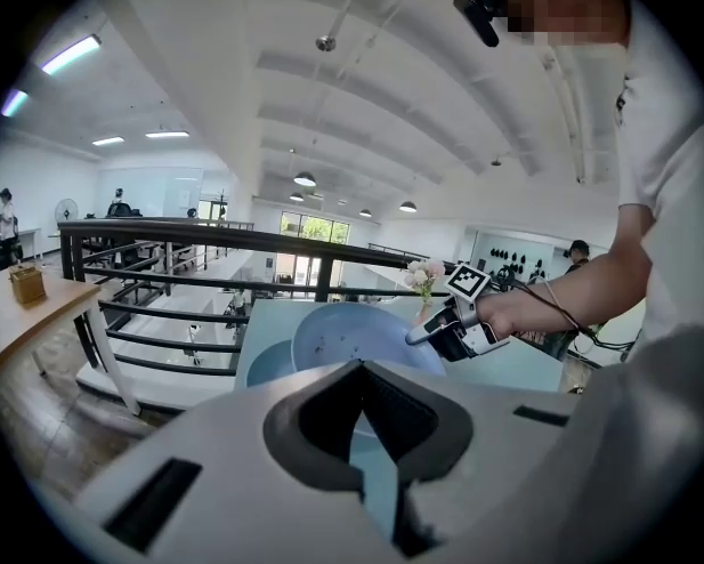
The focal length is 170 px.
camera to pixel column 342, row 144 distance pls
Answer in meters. 3.85 metres
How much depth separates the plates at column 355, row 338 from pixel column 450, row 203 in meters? 4.13 metres
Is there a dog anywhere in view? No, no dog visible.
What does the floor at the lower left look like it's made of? It looks like wood or wood-effect planks.
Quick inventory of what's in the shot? Blue round dishes on a table, flowers, a dark railing, a wooden table with a small box on it, a standing fan, ceiling lights and a few people.
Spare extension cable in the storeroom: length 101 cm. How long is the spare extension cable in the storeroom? 101 cm
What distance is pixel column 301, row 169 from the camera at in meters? 5.36 metres
